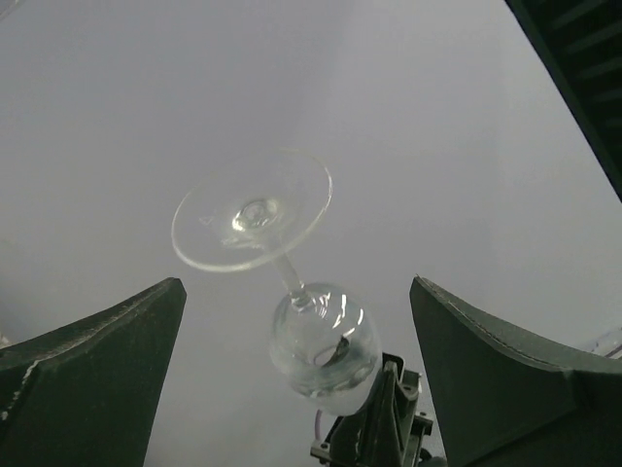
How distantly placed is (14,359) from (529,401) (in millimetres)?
98

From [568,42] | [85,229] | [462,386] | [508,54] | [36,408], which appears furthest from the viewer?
[568,42]

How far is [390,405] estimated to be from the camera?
25.9cm

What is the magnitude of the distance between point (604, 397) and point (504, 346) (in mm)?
31

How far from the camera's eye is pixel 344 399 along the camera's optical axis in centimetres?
23.6

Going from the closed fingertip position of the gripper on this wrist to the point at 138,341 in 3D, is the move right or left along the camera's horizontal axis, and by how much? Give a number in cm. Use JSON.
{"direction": "left", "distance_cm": 4.5}

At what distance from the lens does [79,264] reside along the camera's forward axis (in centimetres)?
62.8

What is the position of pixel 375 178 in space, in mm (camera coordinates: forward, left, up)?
(602, -97, 94)

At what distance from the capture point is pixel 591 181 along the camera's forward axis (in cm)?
60.0

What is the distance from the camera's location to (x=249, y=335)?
0.645 meters

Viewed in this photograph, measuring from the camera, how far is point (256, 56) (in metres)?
0.577

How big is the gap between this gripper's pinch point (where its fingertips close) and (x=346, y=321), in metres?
0.085

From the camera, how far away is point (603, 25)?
194.9 centimetres

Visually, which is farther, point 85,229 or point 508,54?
point 85,229

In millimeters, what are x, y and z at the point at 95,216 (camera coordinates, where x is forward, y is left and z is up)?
(618, 357, 35)

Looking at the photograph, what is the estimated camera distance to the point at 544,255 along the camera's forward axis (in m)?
0.626

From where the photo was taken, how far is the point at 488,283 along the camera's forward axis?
2.078 ft

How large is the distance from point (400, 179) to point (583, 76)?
2360 millimetres

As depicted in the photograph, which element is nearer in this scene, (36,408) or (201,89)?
(36,408)

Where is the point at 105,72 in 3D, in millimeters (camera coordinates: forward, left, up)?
(585, 324, 257)

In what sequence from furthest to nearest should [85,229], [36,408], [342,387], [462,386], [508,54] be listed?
1. [85,229]
2. [508,54]
3. [342,387]
4. [462,386]
5. [36,408]

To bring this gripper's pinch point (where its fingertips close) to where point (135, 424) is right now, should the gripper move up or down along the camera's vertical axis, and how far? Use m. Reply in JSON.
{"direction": "down", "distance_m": 0.035}

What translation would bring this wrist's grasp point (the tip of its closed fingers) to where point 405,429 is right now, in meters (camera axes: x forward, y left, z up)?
(0.143, -0.077, -0.129)

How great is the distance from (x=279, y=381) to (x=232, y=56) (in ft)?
1.757

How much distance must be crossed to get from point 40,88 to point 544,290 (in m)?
0.880

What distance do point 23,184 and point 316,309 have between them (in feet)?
2.049

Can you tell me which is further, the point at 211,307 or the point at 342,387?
the point at 211,307
